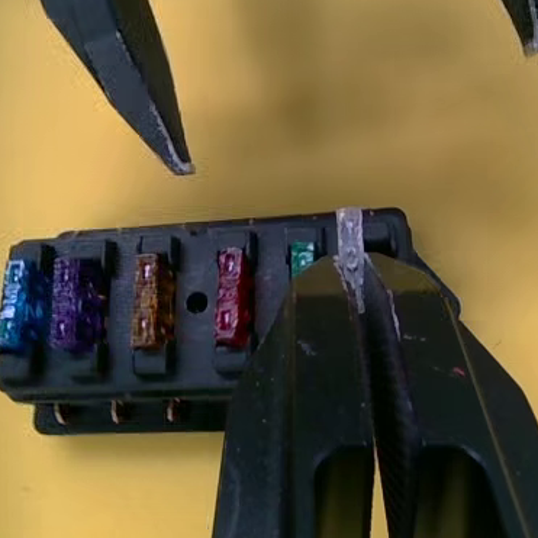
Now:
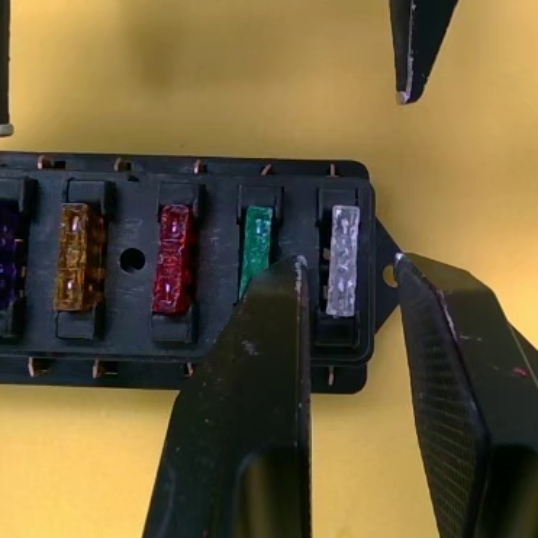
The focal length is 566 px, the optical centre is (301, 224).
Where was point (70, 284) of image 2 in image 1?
[144, 323]
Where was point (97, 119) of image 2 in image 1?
[163, 194]
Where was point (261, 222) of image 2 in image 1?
[305, 255]
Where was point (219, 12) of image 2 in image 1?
[260, 94]
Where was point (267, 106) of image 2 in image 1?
[307, 167]
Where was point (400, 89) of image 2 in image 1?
moved
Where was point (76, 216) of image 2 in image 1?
[147, 265]
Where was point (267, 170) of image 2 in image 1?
[312, 220]
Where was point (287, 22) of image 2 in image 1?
[318, 95]
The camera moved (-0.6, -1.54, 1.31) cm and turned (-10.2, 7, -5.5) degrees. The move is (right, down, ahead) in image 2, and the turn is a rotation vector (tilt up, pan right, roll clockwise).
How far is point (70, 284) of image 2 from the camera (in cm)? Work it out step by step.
In image 1: (144, 323)
Lens distortion: small
With the camera's turn undone = (144, 323) rotated by (10.2, -7, 5.5) degrees = (65, 204)
Disparity in y = 204 - 284 = -80 px
Pixels from centre = 204 - 224 = -20 px
Depth = (focal length × move down - pixels from centre × move ahead) / disparity = (566 × (-1.54) - (-20) × 1.31) / (-80) = (-871.64 - (-26.2)) / (-80) = -845.44 / (-80) = 10.6 cm
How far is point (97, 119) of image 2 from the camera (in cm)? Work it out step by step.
In image 1: (163, 194)
Lens distortion: small
With the camera's turn undone = (163, 194) rotated by (10.2, -7, 5.5) degrees = (91, 70)
Disparity in y = 70 - 119 = -49 px
Pixels from centre = 70 - 224 = -154 px
Depth = (focal length × move down - pixels from centre × move ahead) / disparity = (566 × (-1.54) - (-154) × 1.31) / (-49) = (-871.64 - (-201.74)) / (-49) = -669.9 / (-49) = 13.7 cm
